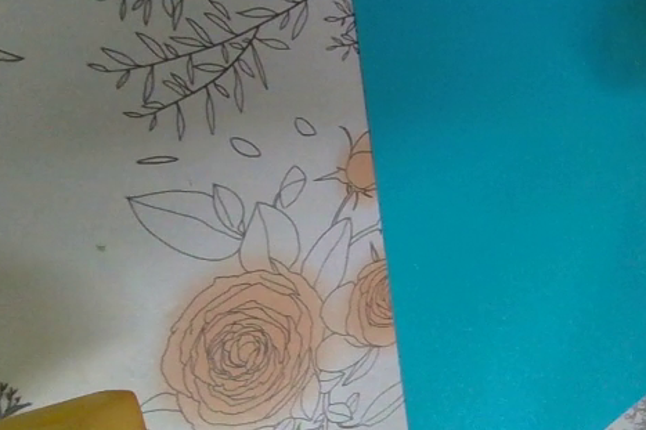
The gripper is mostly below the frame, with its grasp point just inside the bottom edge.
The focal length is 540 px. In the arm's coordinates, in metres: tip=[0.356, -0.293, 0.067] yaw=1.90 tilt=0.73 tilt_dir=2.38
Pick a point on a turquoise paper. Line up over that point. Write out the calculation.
Turquoise paper: pixel (522, 65)
Going straight down, the gripper lands at: (274, 336)
Gap right in the image ≈ 0.087 m
Gap up in the image ≈ 0.070 m
Image right, in the arm's axes = (cos(yaw), sin(yaw)) = (cos(1.90), sin(1.90)) = (-0.323, 0.946)
Image up, in the arm's axes = (-sin(yaw), cos(yaw)) = (-0.946, -0.323)
Move = gap right · image right + gap up · image up = 0.087 · (-0.323, 0.946) + 0.070 · (-0.946, -0.323) = (-0.094, 0.060) m
Target = tip + move = (0.356, -0.293) + (-0.094, 0.060) = (0.262, -0.233) m
Length of the move = √((-0.094)² + 0.060²) = 0.112 m
Already lined up (within 0.02 m)? 0.112 ≥ 0.02, so no
